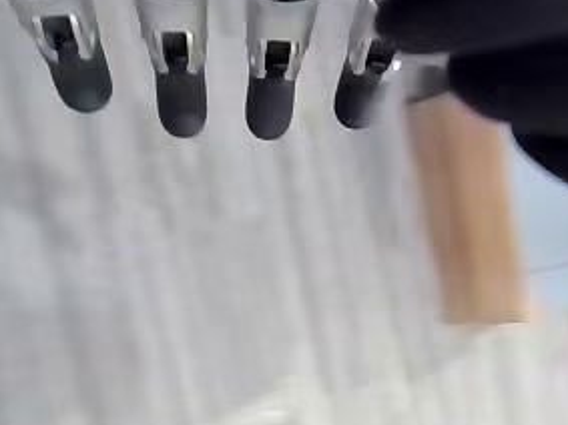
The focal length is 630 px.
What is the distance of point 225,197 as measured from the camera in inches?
31.53

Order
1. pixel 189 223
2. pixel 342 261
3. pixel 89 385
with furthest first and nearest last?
pixel 342 261 > pixel 189 223 > pixel 89 385

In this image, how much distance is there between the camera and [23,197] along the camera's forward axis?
61.6cm

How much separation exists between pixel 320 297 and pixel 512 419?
628mm

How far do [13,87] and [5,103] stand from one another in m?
0.02

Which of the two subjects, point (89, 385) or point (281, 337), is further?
point (281, 337)

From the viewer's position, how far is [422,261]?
3.648ft

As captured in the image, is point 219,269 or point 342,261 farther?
point 342,261

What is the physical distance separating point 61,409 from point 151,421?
10.9 cm

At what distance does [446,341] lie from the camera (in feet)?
3.70

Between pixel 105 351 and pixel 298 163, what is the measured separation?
39.8 cm

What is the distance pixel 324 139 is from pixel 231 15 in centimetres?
22.7

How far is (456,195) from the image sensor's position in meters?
1.14

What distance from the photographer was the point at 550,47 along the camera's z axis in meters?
0.10

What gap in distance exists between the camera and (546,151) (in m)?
0.14

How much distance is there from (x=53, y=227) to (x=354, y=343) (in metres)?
0.50

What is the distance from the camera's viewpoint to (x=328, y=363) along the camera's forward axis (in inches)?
35.11

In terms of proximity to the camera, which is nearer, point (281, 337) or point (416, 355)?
point (281, 337)

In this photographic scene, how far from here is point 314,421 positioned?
2.803ft

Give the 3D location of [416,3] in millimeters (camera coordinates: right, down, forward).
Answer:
(21, -34, 104)

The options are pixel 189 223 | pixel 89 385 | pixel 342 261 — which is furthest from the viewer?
pixel 342 261

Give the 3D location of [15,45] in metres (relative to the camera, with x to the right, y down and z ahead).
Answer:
(-0.275, -0.170, 0.636)

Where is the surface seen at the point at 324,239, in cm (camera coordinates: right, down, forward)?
(5.9, 4.2, 92.3)
